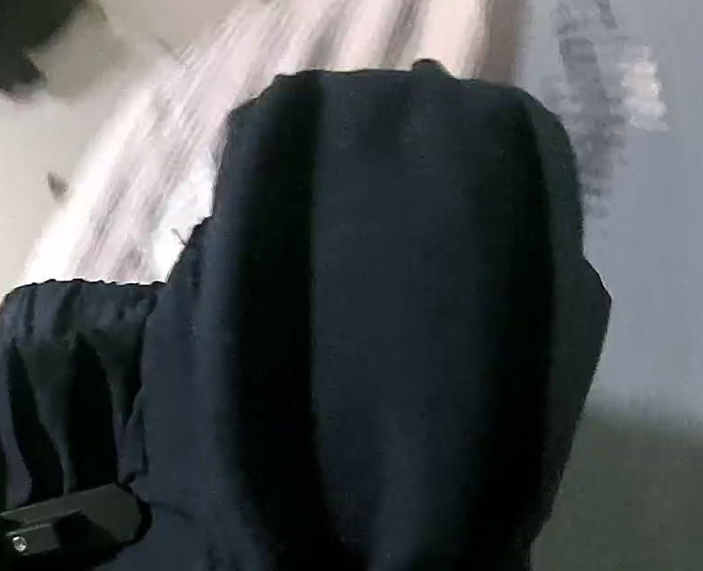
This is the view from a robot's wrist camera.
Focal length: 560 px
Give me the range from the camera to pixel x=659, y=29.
26.0 cm

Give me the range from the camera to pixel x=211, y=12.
213.8 cm

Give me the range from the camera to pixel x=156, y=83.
96.2 cm

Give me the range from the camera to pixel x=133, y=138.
83.3 cm

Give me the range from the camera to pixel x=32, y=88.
204.3 cm

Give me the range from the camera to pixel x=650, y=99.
23.9 cm

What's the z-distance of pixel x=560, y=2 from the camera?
32.6 cm

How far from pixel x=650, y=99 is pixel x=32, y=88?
248.3 cm

